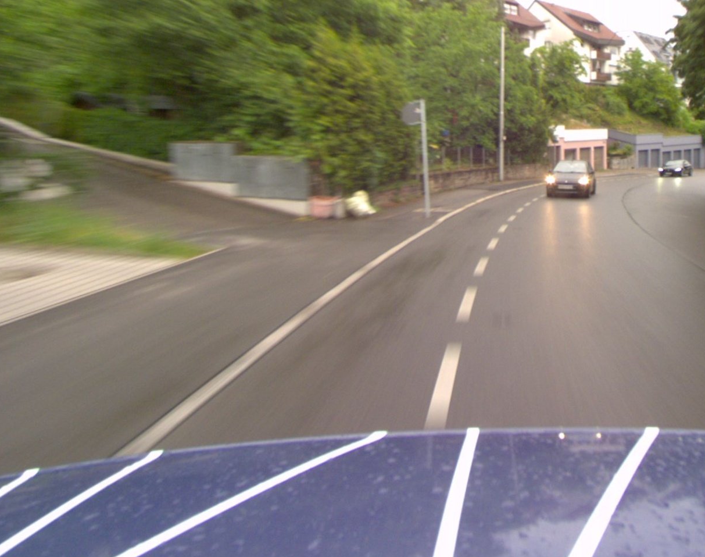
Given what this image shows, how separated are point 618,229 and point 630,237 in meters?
1.10

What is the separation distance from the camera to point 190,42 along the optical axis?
14992mm

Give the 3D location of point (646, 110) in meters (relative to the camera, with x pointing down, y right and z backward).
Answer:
(-19.80, 35.86, -56.83)

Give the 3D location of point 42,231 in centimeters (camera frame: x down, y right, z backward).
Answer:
(-80, -440, -906)

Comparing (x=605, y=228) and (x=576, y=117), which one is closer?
(x=605, y=228)

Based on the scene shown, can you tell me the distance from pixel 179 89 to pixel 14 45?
650cm

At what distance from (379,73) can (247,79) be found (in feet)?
11.7

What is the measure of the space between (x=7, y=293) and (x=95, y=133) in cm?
1354

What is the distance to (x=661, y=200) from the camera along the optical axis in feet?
59.6

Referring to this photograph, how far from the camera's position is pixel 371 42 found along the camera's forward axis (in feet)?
63.4

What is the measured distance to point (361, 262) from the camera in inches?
342

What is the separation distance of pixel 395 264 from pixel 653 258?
4.19 metres

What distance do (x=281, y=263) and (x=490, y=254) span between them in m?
3.36

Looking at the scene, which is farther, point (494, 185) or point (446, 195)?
point (494, 185)

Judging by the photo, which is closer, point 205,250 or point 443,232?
point 205,250

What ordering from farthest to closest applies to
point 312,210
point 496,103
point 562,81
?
point 562,81, point 496,103, point 312,210

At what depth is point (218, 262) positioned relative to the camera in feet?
28.7

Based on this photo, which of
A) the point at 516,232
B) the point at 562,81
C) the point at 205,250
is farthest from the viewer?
the point at 562,81

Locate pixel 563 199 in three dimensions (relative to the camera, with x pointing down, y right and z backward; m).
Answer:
(-2.82, 7.96, -18.77)

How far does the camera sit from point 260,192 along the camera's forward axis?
1400cm

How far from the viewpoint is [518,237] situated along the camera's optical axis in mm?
10424

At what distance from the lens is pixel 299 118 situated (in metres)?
13.4

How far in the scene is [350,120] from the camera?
12.9 metres
